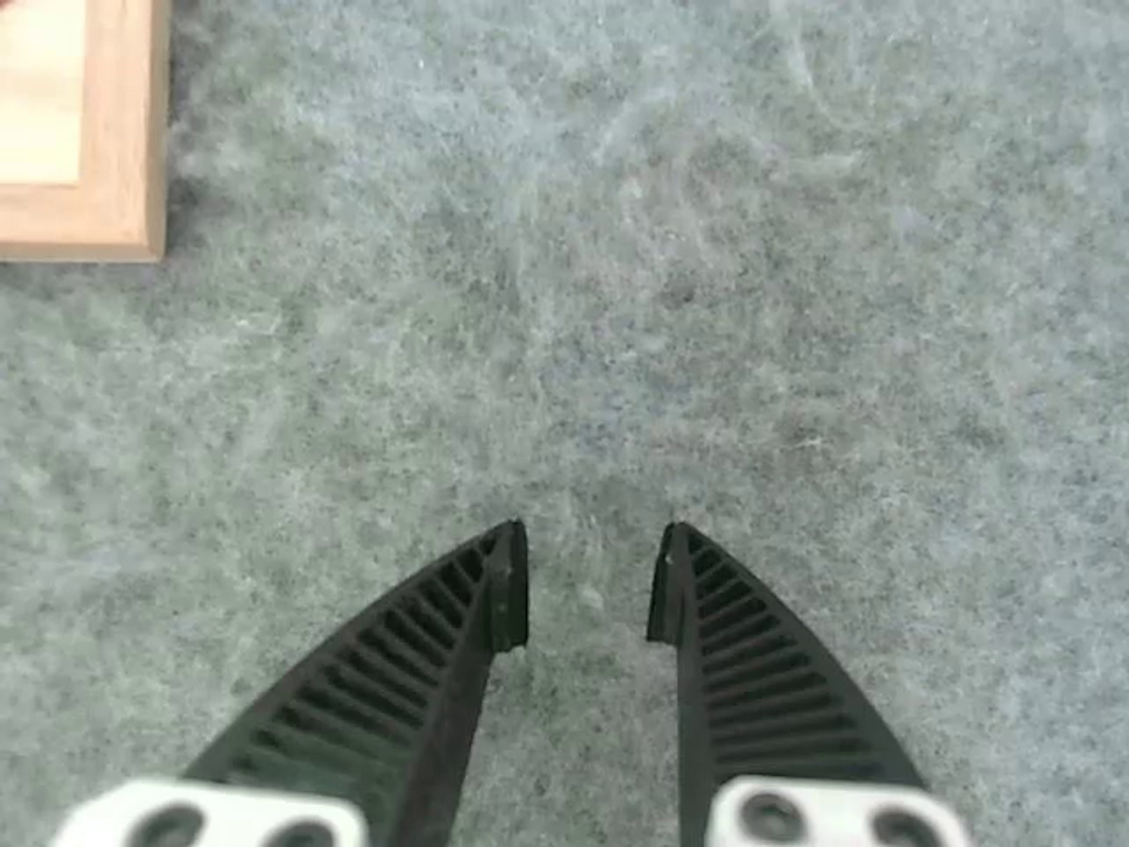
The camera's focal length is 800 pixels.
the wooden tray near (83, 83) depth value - 5.1 inches.
